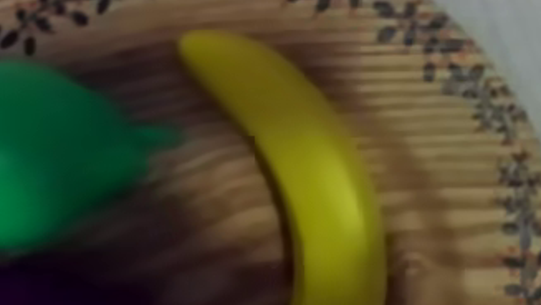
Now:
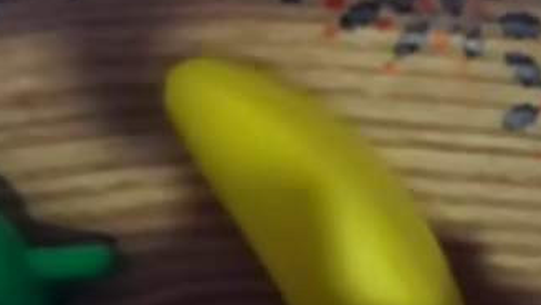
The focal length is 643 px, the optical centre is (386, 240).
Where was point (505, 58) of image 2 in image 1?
[373, 5]
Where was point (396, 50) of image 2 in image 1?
[317, 8]
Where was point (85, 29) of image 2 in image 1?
[158, 14]
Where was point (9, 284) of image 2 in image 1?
[127, 134]
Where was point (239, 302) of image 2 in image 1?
[249, 154]
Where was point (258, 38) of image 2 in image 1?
[248, 11]
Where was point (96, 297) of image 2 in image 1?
[167, 162]
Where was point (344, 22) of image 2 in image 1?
out of view
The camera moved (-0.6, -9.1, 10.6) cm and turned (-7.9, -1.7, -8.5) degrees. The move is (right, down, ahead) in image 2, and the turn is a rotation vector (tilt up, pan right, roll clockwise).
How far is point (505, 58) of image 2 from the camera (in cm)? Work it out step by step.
Same point in image 1: (373, 5)
Lens distortion: too large to triangulate
Depth ≈ 13.0 cm
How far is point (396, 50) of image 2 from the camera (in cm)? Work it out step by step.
Same point in image 1: (317, 8)
Lens distortion: too large to triangulate
Depth ≈ 12.7 cm
